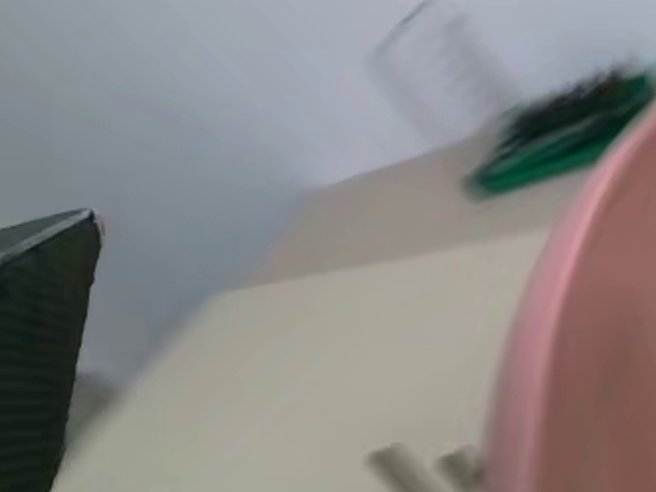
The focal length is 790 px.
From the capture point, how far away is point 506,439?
0.097m

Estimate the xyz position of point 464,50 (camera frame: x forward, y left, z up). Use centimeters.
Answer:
(76.0, -13.4, 19.2)

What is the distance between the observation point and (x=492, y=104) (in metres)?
0.785

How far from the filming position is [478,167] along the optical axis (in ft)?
2.425

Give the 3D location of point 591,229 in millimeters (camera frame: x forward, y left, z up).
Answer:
(108, -36, 2)

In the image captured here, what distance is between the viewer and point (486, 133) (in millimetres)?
814

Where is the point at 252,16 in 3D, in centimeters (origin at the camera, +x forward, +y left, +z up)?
(86.1, 8.4, 25.7)

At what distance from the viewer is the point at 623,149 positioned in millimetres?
125

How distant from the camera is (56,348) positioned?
85mm

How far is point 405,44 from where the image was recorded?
0.792 metres

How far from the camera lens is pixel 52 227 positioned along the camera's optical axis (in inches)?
3.37

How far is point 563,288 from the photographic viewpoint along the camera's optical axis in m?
0.101
